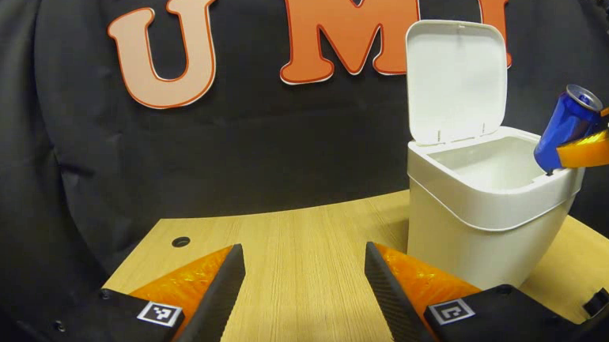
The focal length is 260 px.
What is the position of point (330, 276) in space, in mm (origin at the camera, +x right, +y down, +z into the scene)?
(54, 248, 481)

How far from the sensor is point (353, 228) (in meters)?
0.624

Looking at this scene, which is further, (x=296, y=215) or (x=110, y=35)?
(x=296, y=215)

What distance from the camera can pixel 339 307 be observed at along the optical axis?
1.298 ft

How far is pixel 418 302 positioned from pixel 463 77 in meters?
0.372

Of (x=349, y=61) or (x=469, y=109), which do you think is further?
(x=349, y=61)

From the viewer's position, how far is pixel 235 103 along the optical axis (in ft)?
1.745

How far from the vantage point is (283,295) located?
43.9cm

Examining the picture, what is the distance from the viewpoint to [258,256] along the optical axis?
1.849 feet

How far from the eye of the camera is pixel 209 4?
0.396 metres

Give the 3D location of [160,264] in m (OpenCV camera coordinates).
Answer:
(-0.357, 0.281, 0.530)

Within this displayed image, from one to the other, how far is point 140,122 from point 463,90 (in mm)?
697

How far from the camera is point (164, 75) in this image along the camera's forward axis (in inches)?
18.71

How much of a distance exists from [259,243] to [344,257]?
215 mm

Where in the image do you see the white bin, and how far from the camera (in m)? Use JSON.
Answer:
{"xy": [483, 199], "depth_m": 0.179}

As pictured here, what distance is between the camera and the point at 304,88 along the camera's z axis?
0.531 m

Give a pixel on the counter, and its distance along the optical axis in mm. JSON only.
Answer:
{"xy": [302, 294], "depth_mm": 439}

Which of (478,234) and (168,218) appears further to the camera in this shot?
(168,218)

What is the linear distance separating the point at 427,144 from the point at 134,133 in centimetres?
66.3
